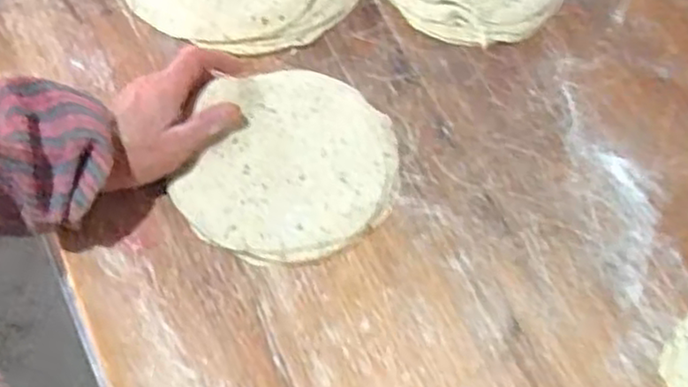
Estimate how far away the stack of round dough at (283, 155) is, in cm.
54.5
